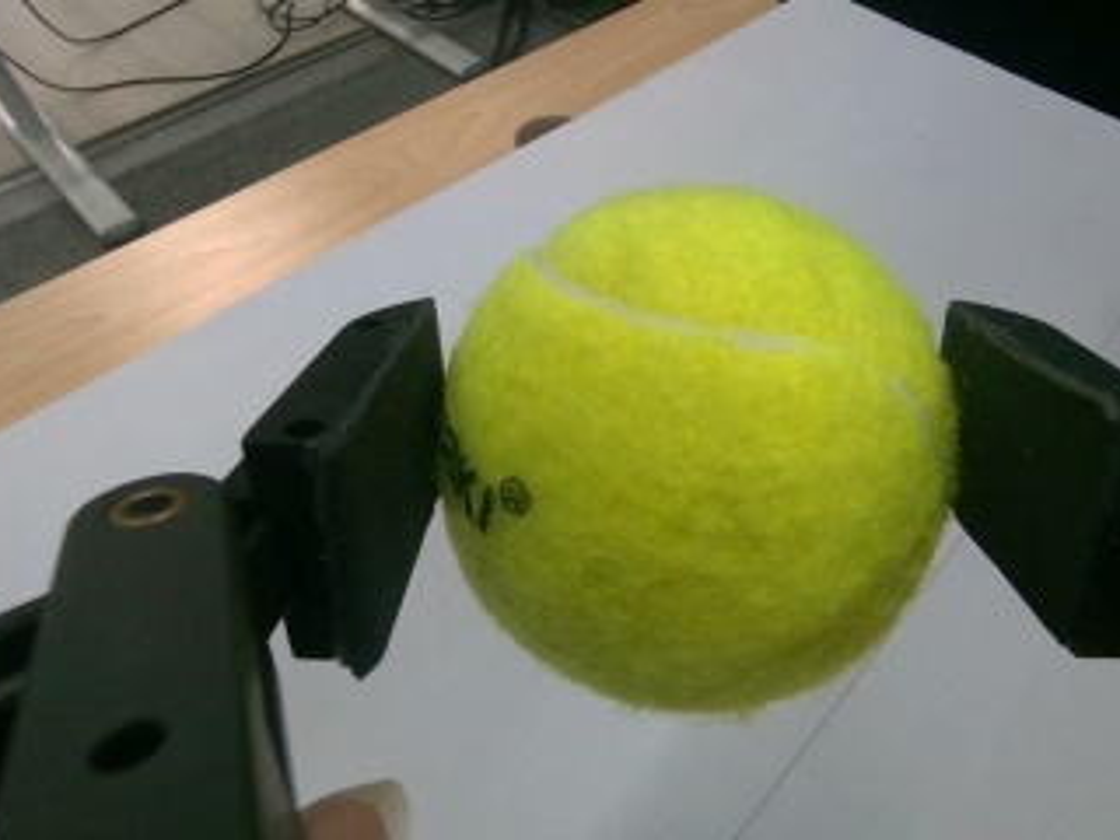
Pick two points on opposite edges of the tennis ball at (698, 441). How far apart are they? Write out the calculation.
True span ≈ 5.5 cm
Opposite edges: (698, 187), (698, 712)
Span in the image = 712 − 187 = 525 px
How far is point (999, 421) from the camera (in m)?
0.093
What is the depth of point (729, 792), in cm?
23.0
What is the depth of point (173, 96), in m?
1.605
